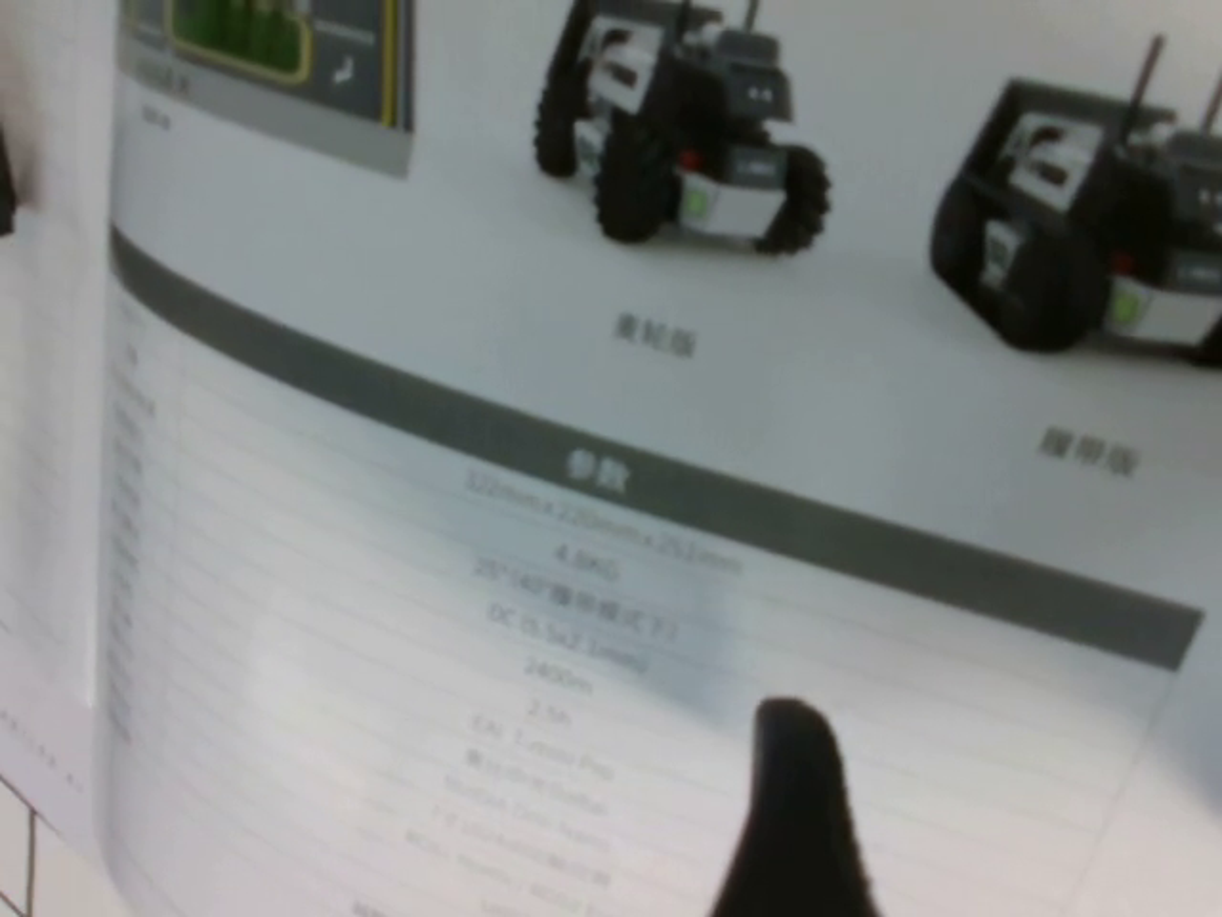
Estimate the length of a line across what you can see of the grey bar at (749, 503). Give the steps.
True size ≈ 14.1 cm
Endpoints: (121, 282), (1184, 656)
Size in pixels = √((1184 − 121)² + (656 − 282)²) = 1127 px
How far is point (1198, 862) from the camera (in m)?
0.12
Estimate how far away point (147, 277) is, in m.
0.16
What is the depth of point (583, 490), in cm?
13.3
